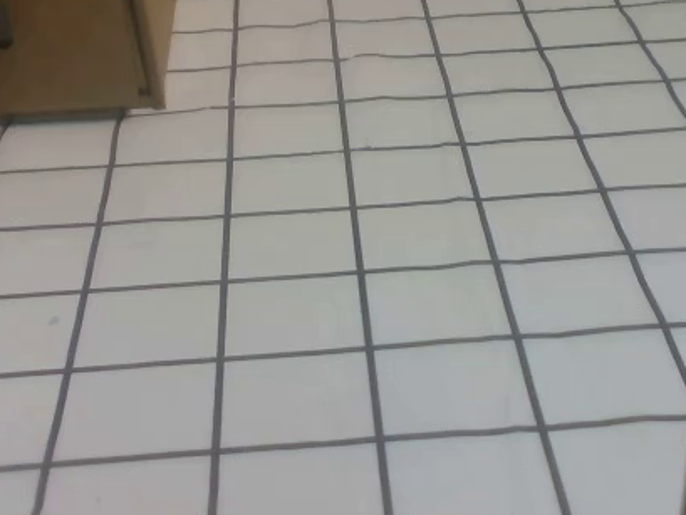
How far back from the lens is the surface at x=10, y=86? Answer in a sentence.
Measured from the camera, the surface at x=10, y=86 is 42.6 cm away.
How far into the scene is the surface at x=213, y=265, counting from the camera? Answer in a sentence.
The z-distance from the camera to the surface at x=213, y=265 is 36.3 cm.
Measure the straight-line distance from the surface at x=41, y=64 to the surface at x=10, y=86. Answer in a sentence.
The distance separating the surface at x=41, y=64 and the surface at x=10, y=86 is roughly 1.7 cm.
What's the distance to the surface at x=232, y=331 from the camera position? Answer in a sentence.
From where the picture was taken, the surface at x=232, y=331 is about 33.4 cm away.
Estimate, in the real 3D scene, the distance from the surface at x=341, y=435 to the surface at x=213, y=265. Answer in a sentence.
From the surface at x=341, y=435 to the surface at x=213, y=265 it is 9.5 cm.
